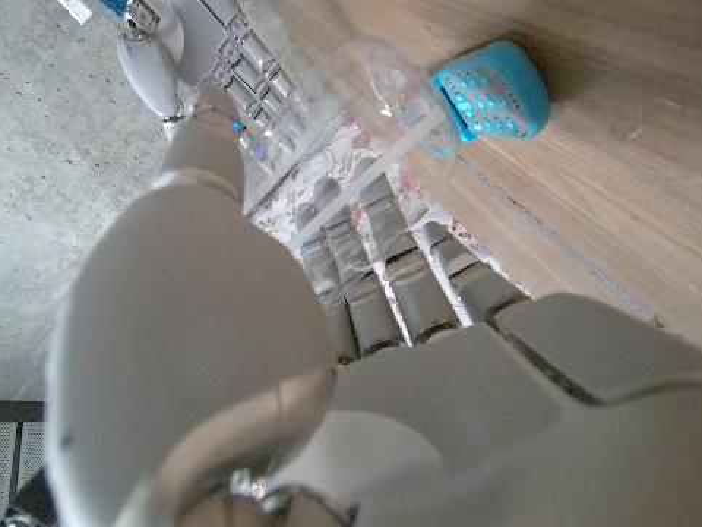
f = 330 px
depth reading for the point at column 40, row 56 (centimetres)	59.5
sensor-to-point at column 187, row 69 distance (centimetres)	30.6
depth reading for the point at column 28, row 368 (centimetres)	105.4
front-most of the point at column 41, row 457, the point at column 667, row 252	point at column 667, row 252
Euclidean distance the point at column 318, row 43 to the point at column 41, row 457 (centimetres)	158.0
shallower of the point at column 47, row 274 and the point at column 318, row 43	point at column 318, row 43
true distance the point at column 40, row 56 to the point at column 187, row 69 (centimetres)	57.9
